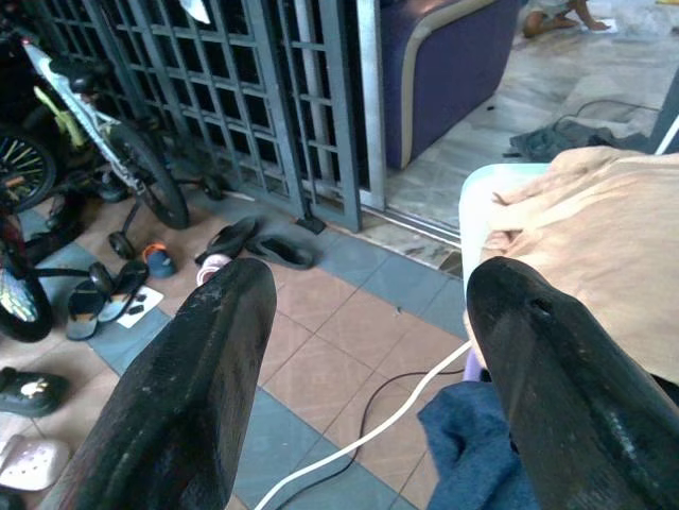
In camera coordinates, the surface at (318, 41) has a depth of one hundred two centimetres.
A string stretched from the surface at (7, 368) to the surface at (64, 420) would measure twenty centimetres.
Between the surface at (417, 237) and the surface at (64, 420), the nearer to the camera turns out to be the surface at (64, 420).
